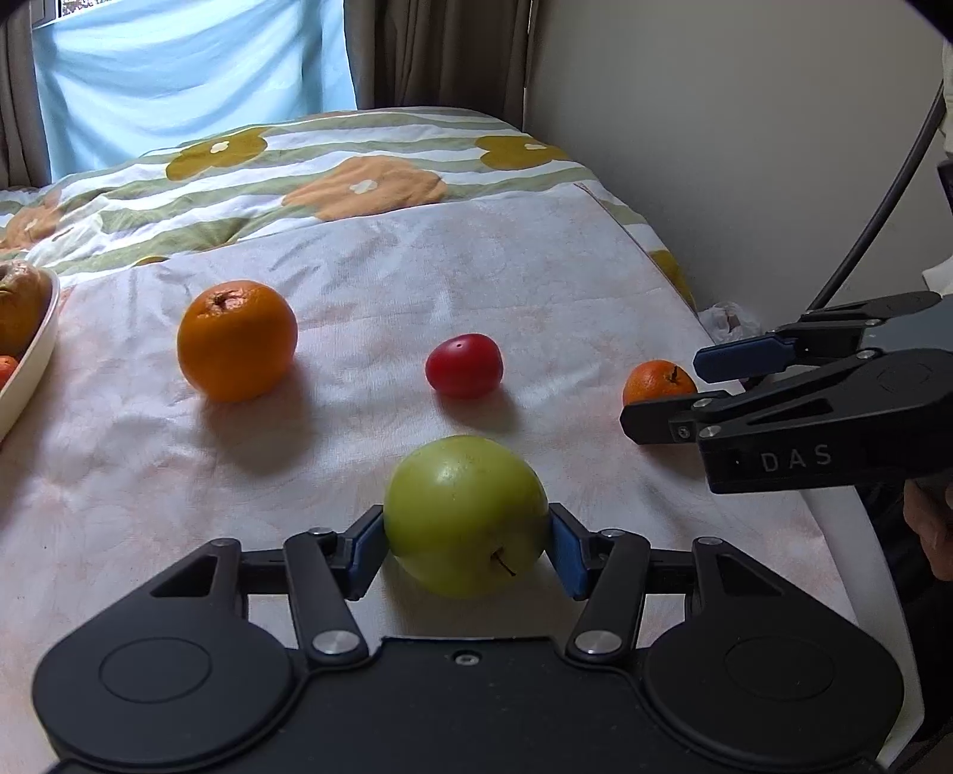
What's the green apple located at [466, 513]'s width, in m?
0.050 m
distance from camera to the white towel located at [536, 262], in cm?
28.3 cm
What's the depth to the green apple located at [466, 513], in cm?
11.9 cm
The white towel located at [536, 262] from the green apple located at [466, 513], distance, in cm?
21.3 cm
